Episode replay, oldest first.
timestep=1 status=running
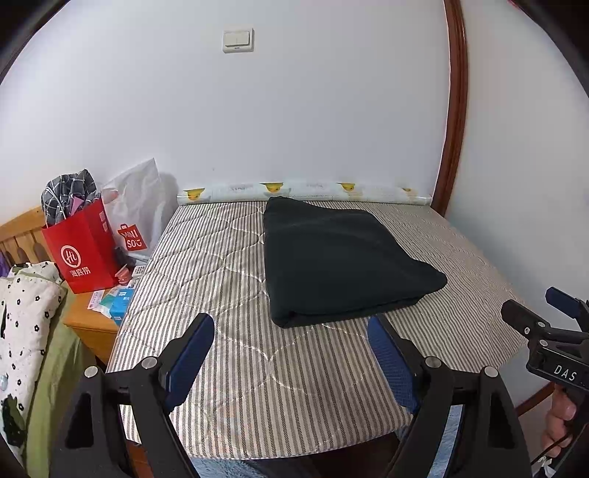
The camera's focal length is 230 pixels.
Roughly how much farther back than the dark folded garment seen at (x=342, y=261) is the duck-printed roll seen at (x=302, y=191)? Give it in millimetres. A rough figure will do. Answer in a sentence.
The gap is 334 mm.
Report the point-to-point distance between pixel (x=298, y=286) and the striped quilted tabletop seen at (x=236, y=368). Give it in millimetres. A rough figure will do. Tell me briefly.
140 mm
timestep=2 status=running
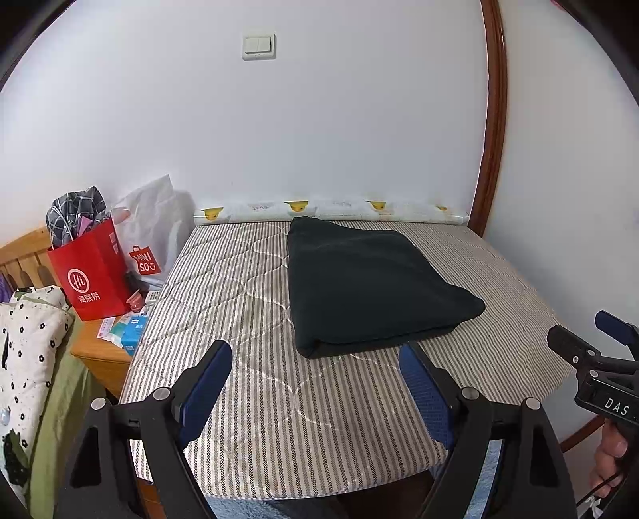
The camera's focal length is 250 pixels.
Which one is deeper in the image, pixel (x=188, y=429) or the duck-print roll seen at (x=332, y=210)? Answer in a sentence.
The duck-print roll seen at (x=332, y=210) is the farther one.
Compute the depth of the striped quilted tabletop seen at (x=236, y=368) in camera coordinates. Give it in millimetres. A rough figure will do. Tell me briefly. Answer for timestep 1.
Around 261 mm.
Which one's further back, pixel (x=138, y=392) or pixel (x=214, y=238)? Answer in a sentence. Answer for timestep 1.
Pixel (x=214, y=238) sits farther back.
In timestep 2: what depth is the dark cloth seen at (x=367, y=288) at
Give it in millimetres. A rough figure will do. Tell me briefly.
Maybe 347 mm.
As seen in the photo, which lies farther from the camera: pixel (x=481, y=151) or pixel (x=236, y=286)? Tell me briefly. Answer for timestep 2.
pixel (x=481, y=151)
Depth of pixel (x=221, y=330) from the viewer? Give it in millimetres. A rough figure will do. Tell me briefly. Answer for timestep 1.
309 mm or so.
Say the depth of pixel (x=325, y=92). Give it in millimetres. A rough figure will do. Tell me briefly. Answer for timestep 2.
540 mm.
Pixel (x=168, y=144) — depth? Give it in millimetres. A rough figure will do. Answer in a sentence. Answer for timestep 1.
The camera is 573 mm from pixel (x=168, y=144).
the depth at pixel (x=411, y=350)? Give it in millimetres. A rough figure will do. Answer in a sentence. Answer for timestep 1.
That's 79 mm.
